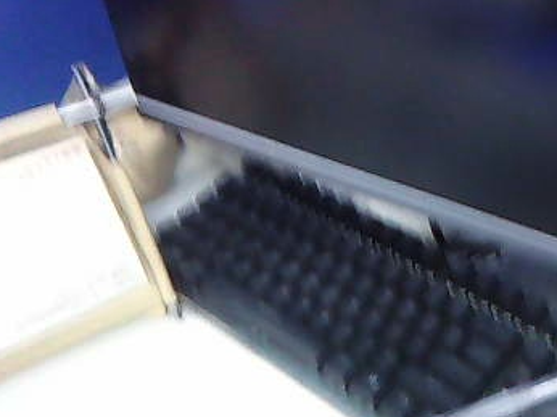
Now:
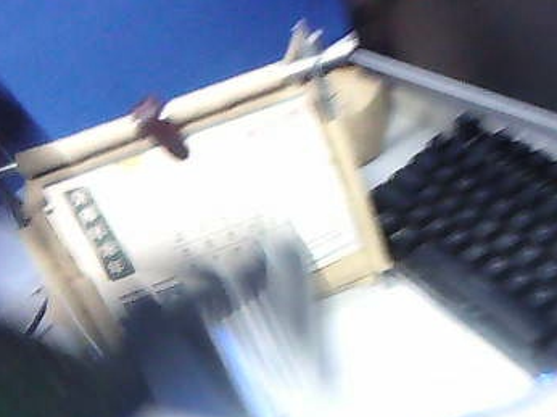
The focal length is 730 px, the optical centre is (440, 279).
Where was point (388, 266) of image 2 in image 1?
[174, 297]
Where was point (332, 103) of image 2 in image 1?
[112, 143]
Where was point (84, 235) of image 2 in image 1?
out of view
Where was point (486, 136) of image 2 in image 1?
[272, 174]
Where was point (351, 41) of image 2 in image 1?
[128, 88]
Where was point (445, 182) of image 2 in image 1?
[232, 217]
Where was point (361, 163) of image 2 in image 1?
[147, 200]
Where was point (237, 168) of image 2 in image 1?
[12, 207]
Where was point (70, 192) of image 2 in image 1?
out of view
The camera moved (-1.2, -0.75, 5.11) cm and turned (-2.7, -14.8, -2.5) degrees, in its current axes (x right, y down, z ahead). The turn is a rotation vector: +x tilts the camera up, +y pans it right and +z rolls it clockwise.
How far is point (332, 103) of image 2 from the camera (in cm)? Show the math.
Same point in image 1: (112, 143)
Lens distortion: small
Corrected for the turn = (112, 143) rotated by (2.7, 14.8, 2.5) degrees = (324, 109)
Parallax in x = 324 − 332 = -8 px, too small to triangulate
Depth by eye ≈ 46.5 cm
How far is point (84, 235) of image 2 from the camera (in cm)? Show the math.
Same point in image 1: out of view, so can't triangulate
Depth by eye ≈ 43.9 cm
